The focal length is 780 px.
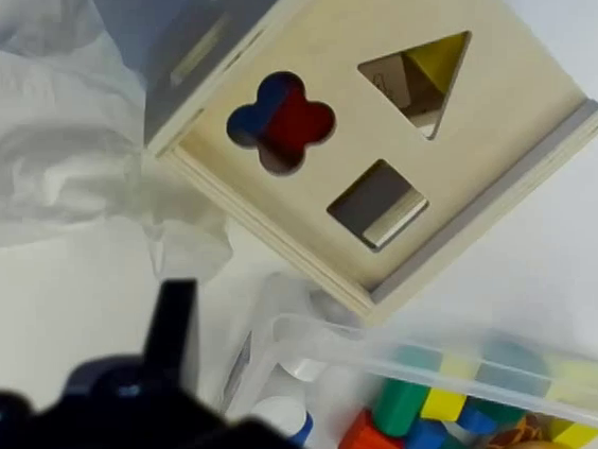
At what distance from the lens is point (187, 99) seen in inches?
11.94

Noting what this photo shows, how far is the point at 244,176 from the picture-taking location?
33.0 cm

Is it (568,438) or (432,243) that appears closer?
(432,243)

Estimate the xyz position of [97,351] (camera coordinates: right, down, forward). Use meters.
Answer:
(-0.137, 0.086, 0.520)

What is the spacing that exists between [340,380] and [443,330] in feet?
0.266

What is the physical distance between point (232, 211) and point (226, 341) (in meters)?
0.222

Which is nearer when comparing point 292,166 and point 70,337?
point 292,166

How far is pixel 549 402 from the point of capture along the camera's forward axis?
46.4 centimetres

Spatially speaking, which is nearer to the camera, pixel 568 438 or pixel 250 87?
pixel 250 87

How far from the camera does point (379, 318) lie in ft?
1.197

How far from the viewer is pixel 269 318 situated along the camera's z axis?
493 mm

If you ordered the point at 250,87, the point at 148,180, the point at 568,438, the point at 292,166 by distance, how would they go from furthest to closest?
1. the point at 568,438
2. the point at 148,180
3. the point at 292,166
4. the point at 250,87

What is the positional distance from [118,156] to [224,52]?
12.0 cm

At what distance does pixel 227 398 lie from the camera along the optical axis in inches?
19.64

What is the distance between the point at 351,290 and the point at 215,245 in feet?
0.245

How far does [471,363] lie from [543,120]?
0.197 meters

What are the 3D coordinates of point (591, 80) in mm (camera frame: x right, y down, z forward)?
(177, -88, 484)

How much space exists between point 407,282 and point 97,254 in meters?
0.218

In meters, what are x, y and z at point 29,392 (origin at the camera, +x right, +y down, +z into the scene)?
(-0.186, 0.115, 0.527)

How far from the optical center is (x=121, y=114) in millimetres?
389

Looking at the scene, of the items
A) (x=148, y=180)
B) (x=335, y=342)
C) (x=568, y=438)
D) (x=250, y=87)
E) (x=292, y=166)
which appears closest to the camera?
(x=250, y=87)

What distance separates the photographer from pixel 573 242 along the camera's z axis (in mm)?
540

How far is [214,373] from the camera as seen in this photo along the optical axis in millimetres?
542
